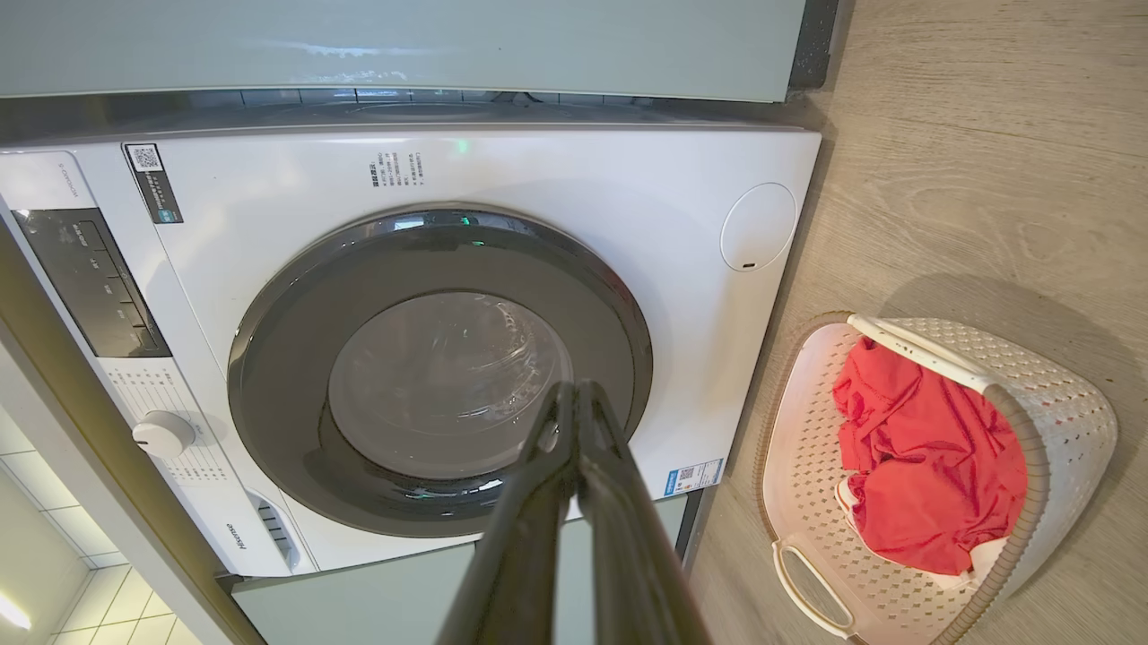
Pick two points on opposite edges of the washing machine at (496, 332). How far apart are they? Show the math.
Real size ≈ 80.5 cm
Edges: (83, 351), (768, 320)
Size in pixels = √((768 − 83)² + (351 − 320)²) = 686 px
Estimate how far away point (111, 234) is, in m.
0.387
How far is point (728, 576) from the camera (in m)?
0.865
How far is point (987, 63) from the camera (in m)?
0.371
